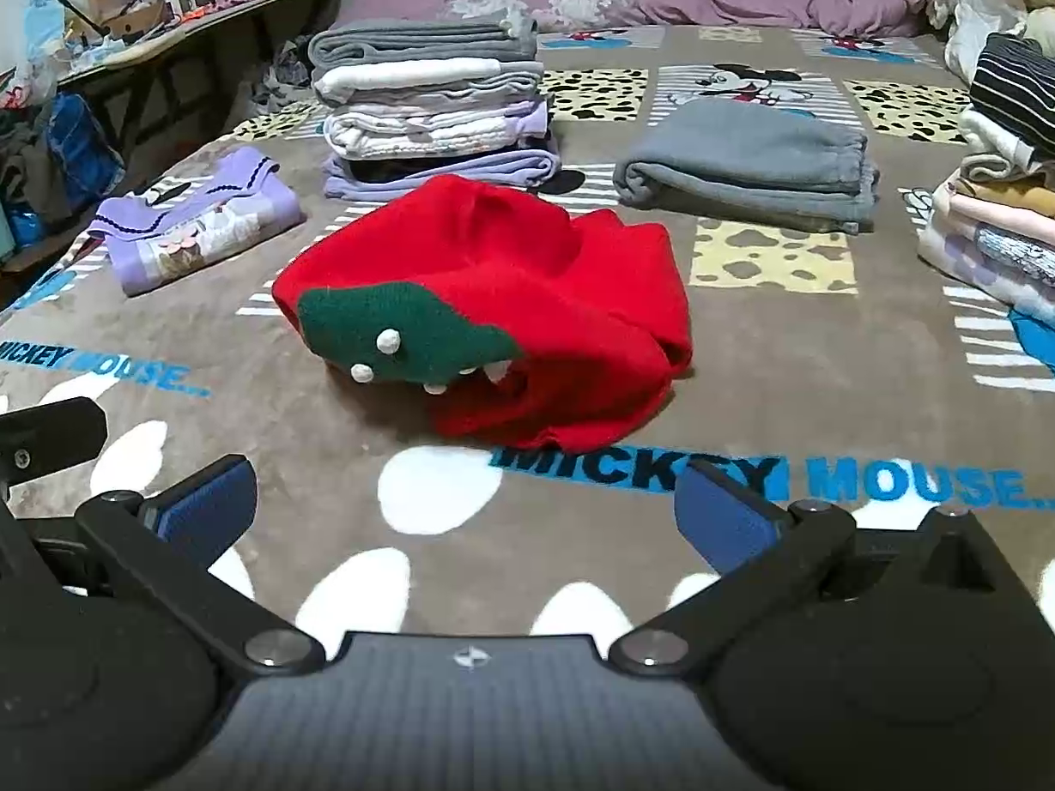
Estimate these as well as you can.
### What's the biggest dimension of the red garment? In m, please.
0.249 m

